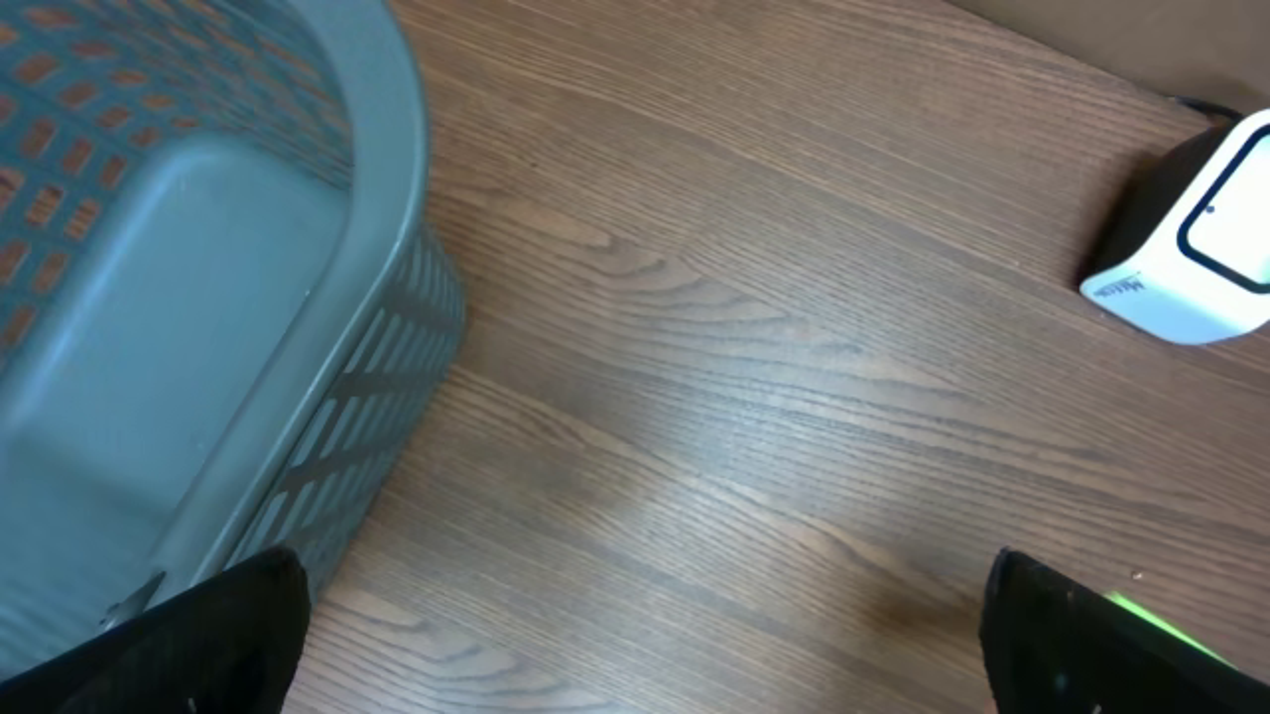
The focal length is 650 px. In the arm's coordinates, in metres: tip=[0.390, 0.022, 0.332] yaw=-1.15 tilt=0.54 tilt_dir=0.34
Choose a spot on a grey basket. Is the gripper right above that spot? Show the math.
Grey basket: at (231, 298)
Where the gripper would land: (613, 449)
Offset right in the picture ≈ -0.260 m
Offset up in the picture ≈ 0.098 m
Picture right, in the arm's axes = (cos(yaw), sin(yaw)) = (cos(-1.15), sin(-1.15)) = (0.408, -0.913)
Picture up, in the arm's axes = (-sin(yaw), cos(yaw)) = (0.913, 0.408)
Move = offset right · picture right + offset up · picture up = -0.260 · (0.408, -0.913) + 0.098 · (0.913, 0.408) = (-0.017, 0.277) m
Target = tip + move = (0.390, 0.022) + (-0.017, 0.277) = (0.373, 0.299) m
Length of the move = √((-0.017)² + 0.277²) = 0.278 m
Lined up (within 0.02 m)? 0.278 ≥ 0.02, so no
